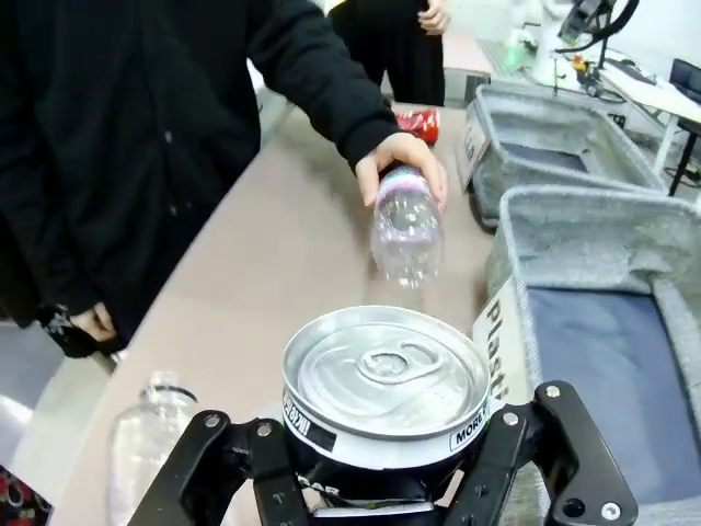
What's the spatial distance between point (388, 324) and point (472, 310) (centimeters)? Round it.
24 centimeters
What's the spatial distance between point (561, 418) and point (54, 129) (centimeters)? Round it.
52 centimeters
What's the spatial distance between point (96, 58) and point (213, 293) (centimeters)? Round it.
30 centimeters
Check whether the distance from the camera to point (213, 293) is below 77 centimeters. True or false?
true
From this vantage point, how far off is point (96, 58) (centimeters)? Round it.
34 centimeters
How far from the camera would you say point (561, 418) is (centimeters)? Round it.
9 centimeters
